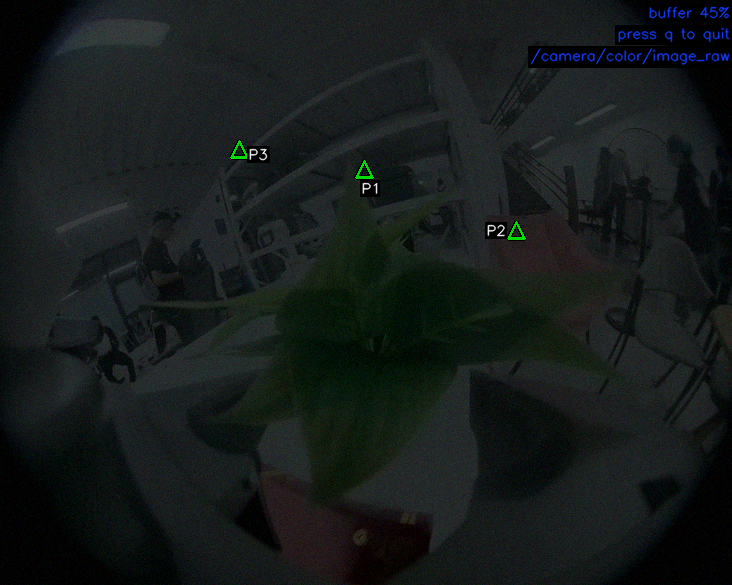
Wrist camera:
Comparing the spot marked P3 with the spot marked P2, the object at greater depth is the spot marked P3.
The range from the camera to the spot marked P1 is 1.2 metres.
